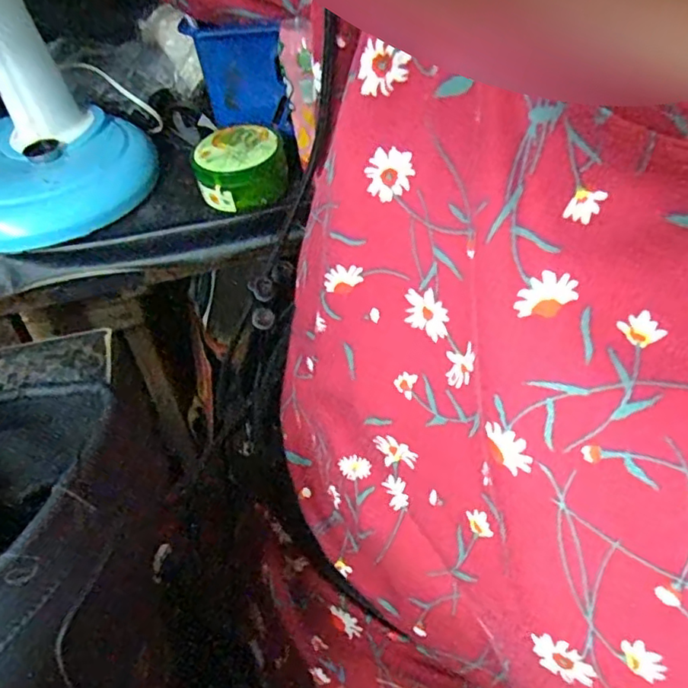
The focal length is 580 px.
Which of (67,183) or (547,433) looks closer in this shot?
(547,433)

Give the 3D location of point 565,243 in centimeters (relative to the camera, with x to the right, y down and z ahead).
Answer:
(6.3, -2.9, 16.5)

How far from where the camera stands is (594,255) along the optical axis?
0.519 feet

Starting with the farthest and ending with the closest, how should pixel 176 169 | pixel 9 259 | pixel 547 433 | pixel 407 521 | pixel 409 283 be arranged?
pixel 176 169 > pixel 9 259 > pixel 407 521 > pixel 409 283 > pixel 547 433

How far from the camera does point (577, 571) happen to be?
0.18 m

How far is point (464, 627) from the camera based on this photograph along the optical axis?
0.24 metres

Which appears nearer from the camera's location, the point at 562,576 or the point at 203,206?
the point at 562,576

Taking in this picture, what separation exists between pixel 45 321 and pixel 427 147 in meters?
0.69

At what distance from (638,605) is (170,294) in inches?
36.16

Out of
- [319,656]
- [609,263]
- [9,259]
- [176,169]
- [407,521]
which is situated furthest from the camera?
[176,169]

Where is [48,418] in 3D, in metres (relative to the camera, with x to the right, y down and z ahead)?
(-0.122, 0.031, 0.239)

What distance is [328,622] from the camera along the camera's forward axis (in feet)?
0.97

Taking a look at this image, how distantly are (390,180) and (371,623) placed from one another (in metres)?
0.21

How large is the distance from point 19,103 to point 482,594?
2.399 ft

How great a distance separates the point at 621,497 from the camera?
169 millimetres

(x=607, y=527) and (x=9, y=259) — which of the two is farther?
(x=9, y=259)

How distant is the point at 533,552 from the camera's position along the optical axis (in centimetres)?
18.6

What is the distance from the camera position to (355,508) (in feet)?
0.89

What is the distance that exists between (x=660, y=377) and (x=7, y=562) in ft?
0.64

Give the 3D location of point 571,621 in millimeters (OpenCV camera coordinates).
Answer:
(71, 87, 181)

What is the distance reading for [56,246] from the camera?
0.63 metres

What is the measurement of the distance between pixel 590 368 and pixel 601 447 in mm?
24

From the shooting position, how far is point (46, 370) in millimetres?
363
